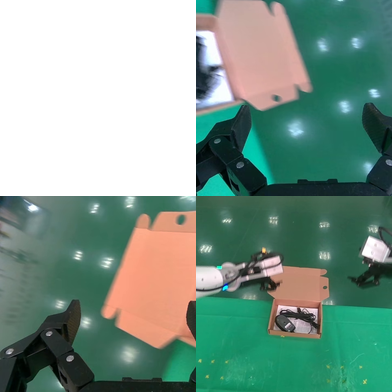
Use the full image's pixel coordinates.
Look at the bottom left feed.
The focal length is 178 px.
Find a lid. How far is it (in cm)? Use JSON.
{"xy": [162, 278], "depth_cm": 41.6}
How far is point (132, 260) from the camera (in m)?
0.493
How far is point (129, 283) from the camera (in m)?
0.479
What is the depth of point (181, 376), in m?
0.375
